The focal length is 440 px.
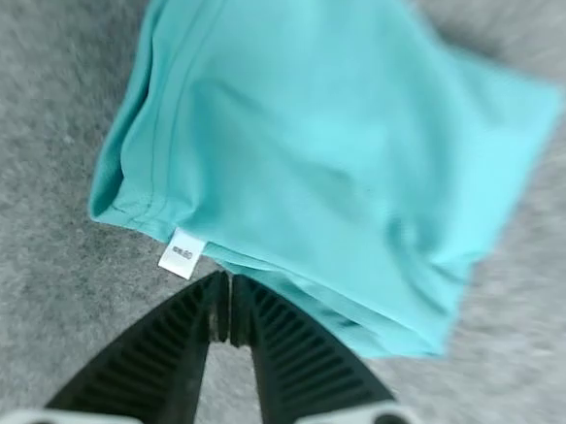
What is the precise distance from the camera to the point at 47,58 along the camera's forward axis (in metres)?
0.22

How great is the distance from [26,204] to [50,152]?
0.094 ft

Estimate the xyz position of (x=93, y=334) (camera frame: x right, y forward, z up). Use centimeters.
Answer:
(-9.5, 22.1, -6.1)

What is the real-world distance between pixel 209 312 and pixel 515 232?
16.7 cm

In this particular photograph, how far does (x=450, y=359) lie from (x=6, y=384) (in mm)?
224

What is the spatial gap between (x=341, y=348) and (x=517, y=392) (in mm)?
178

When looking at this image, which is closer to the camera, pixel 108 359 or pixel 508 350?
pixel 108 359

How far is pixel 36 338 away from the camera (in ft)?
0.73

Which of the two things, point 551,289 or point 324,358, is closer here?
point 324,358

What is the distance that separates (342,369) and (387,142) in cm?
12.3

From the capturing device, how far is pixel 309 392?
0.282 ft

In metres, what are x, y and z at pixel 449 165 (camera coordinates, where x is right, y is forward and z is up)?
(0.072, 0.192, 0.020)

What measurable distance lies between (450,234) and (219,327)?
0.395 ft

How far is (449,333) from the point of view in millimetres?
221

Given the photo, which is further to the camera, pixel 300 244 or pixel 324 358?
pixel 300 244

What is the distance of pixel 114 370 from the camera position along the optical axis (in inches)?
3.48

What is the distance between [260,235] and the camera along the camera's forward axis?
18.3cm

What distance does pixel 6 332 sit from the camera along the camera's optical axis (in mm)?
223

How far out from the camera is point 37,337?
22.3 cm

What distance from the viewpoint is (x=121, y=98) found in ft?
0.72

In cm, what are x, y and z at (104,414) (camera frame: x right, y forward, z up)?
(-3.1, 7.8, -3.6)
